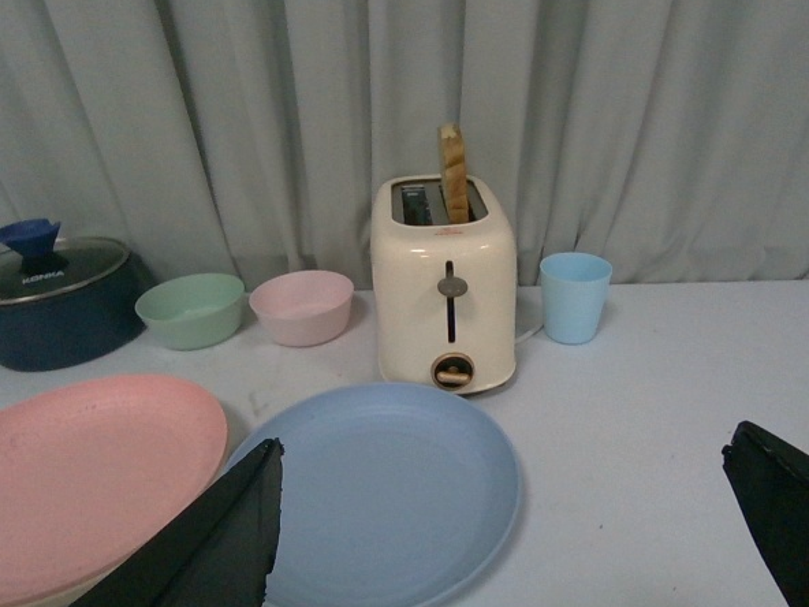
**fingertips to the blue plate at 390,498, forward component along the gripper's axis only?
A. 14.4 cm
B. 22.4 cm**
B

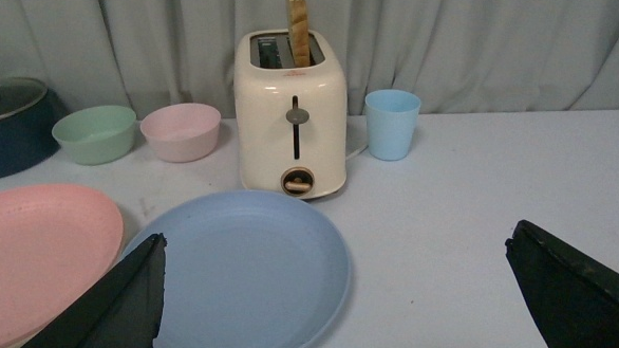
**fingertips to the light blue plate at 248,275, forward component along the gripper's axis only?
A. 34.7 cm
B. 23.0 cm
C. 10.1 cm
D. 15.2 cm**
B

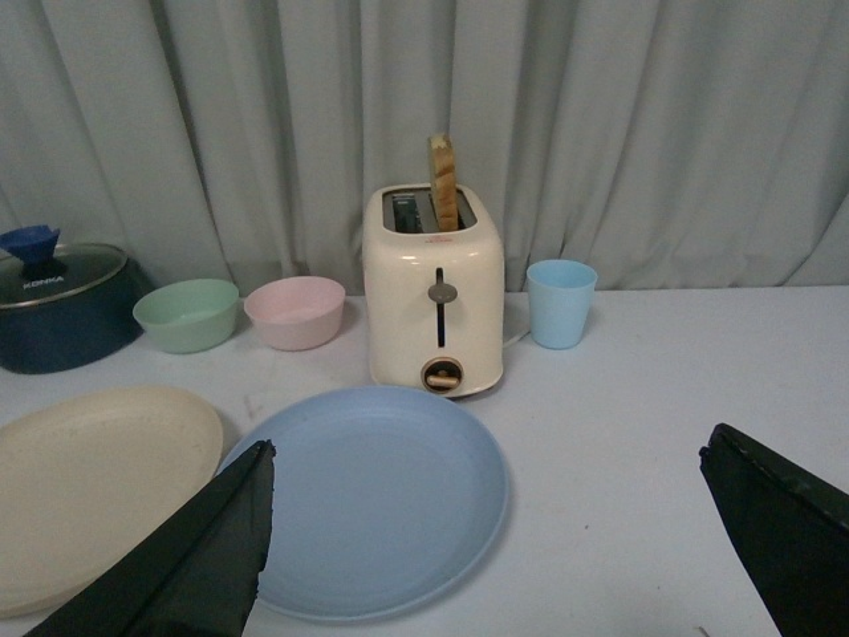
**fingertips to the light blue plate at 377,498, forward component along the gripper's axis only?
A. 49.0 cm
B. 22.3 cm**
B

